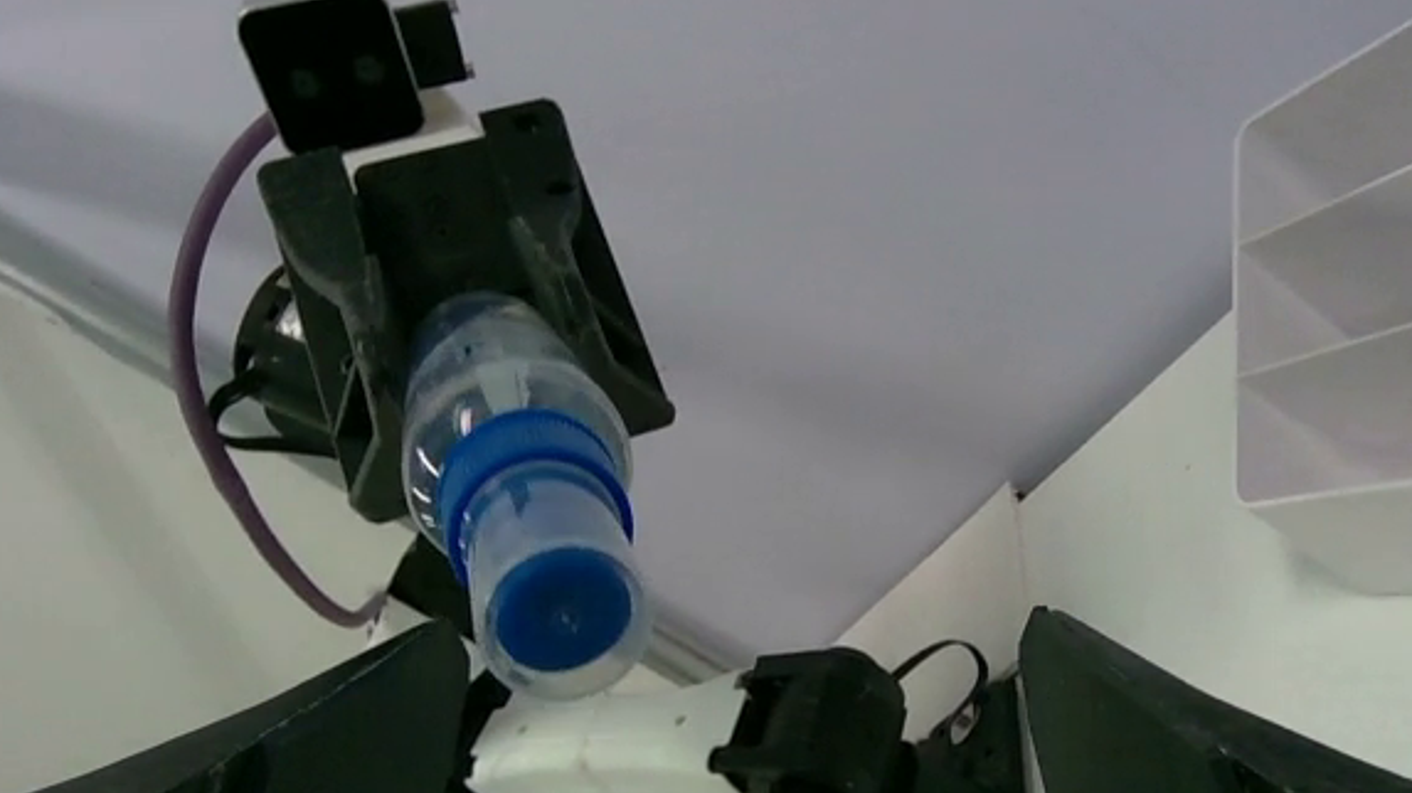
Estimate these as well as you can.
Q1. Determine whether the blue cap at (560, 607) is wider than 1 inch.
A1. no

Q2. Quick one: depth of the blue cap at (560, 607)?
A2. It's 9.2 centimeters away.

